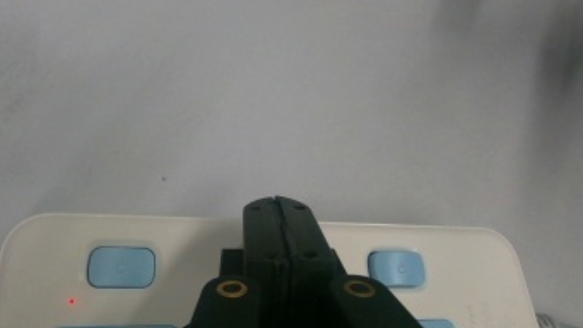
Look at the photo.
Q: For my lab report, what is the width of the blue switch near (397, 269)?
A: About 0.011m.
